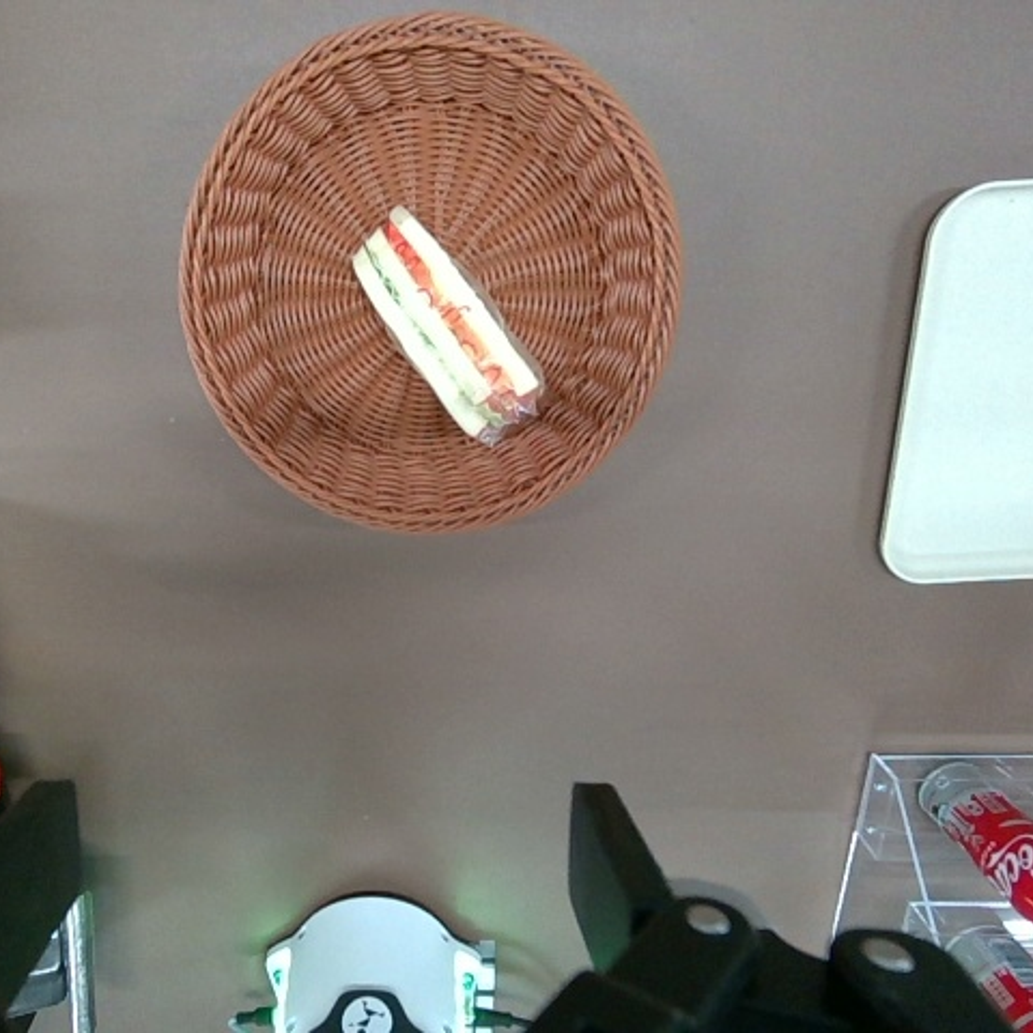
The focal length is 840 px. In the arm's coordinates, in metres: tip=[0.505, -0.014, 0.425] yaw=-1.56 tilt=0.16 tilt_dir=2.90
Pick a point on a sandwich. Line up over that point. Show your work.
Sandwich: at (446, 323)
Where the gripper would land: (394, 409)
Offset right in the image: about 0.032 m
Offset up in the image: about 0.062 m
Image right, in the arm's axes = (cos(yaw), sin(yaw)) = (cos(-1.56), sin(-1.56)) = (0.011, -1.000)
Image up, in the arm's axes = (-sin(yaw), cos(yaw)) = (1.000, 0.011)
Move = offset right * image right + offset up * image up = 0.032 * (0.011, -1.000) + 0.062 * (1.000, 0.011) = (0.062, -0.031) m
Goal = tip + move = (0.505, -0.014) + (0.062, -0.031) = (0.567, -0.045) m
Distance to move = sqrt(0.062^2 + (-0.031)^2) = 0.069 m
Lined up to begin with (within 0.02 m)? 0.069 >= 0.02, so no
